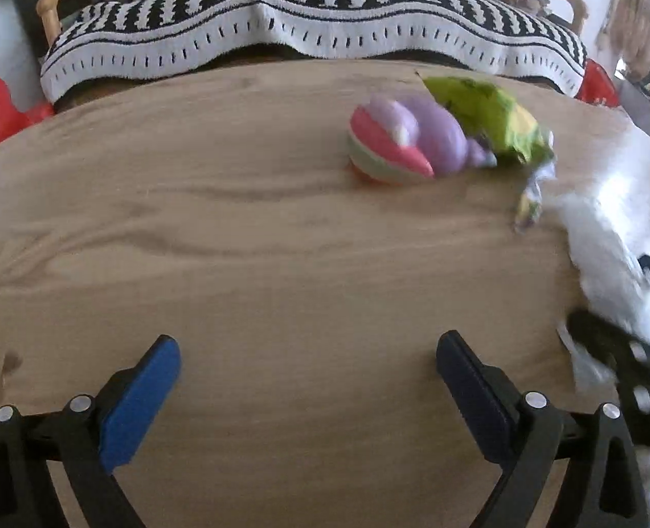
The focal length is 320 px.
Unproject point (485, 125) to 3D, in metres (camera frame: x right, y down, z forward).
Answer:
(0.099, -0.082, 0.161)

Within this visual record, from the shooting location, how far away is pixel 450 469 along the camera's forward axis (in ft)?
0.31

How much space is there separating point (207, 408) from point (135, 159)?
171 millimetres

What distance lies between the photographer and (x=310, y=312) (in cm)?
12.8

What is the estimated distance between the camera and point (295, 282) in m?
0.14

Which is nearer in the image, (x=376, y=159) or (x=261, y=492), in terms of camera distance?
(x=261, y=492)

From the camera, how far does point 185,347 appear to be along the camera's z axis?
0.12 meters

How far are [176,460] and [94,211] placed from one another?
15.1 centimetres

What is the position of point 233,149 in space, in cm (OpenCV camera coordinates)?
(-5.7, -7.3, 18.5)

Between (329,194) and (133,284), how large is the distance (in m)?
0.11

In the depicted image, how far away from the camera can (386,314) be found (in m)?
0.13

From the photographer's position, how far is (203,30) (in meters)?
0.52

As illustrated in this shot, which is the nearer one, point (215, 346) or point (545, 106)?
point (215, 346)

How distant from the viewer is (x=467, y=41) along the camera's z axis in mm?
592

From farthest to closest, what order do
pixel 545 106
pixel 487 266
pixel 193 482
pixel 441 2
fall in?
1. pixel 441 2
2. pixel 545 106
3. pixel 487 266
4. pixel 193 482

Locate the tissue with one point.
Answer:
(606, 264)

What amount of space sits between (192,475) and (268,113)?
0.22 metres

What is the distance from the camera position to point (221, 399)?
0.351 feet
